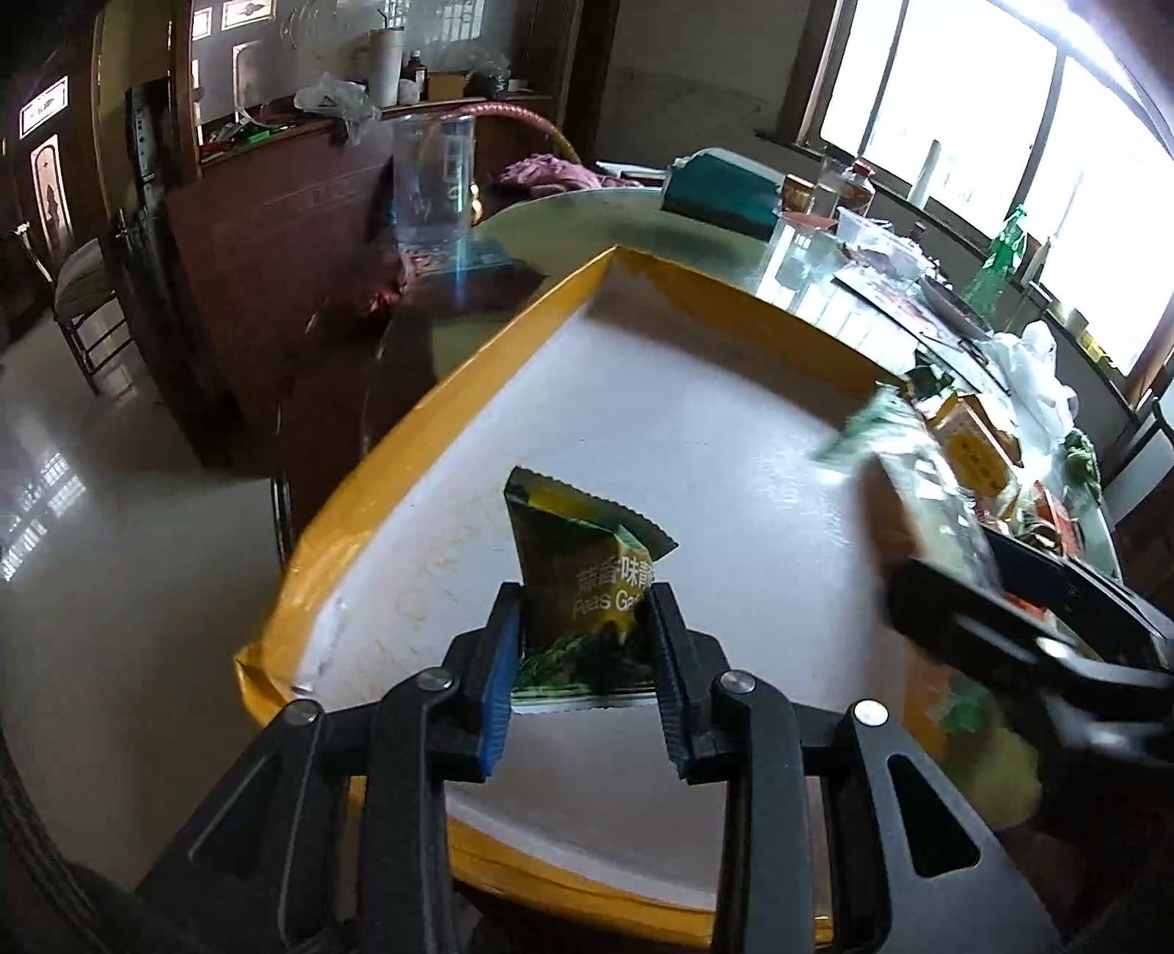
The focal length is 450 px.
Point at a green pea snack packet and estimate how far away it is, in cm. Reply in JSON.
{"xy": [579, 579], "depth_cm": 11.9}
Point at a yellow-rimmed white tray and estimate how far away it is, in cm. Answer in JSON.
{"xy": [456, 382], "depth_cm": 17.7}
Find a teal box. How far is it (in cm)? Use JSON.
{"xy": [723, 191], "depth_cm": 43.9}
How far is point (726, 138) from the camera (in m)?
1.291
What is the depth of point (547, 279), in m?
0.340
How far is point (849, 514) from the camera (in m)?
0.216
